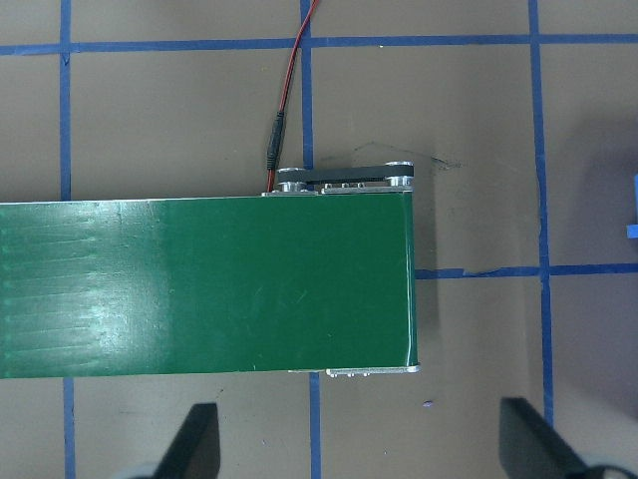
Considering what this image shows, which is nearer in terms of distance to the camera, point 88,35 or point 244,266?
point 244,266

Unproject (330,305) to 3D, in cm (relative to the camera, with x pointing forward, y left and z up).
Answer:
(39.9, -0.5, -6.0)

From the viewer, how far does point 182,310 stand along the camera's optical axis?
39.6 centimetres

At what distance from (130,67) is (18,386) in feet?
1.108

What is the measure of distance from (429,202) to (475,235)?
58mm

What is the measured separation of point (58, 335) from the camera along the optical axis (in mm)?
391

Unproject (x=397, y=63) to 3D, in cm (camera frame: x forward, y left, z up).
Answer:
(47.3, -7.4, 17.8)

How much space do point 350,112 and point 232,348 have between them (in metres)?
0.258

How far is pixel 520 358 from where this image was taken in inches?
18.56

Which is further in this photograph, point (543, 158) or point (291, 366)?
point (543, 158)

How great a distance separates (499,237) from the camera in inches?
18.62

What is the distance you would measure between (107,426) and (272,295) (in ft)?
0.750

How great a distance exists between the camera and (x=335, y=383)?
46.5 cm

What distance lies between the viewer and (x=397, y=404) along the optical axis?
1.531 feet

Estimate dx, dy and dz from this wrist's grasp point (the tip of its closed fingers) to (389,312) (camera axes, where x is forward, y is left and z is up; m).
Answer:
(0.240, -0.045, -0.006)

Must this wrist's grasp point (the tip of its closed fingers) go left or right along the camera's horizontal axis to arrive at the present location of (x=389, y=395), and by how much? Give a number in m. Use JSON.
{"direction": "right", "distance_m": 0.054}

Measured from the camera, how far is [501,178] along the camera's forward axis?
474 mm

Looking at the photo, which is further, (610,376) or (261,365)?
(610,376)

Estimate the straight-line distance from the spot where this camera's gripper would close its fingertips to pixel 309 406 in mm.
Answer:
325

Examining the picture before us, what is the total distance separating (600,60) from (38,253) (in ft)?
1.889

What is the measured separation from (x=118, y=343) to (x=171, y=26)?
31.4cm

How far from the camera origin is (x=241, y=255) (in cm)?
39.8

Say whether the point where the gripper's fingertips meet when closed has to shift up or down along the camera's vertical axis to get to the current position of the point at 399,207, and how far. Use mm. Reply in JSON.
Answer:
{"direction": "up", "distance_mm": 86}

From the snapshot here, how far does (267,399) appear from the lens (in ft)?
1.519

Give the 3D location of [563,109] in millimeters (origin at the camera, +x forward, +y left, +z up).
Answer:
(477, -248, 132)
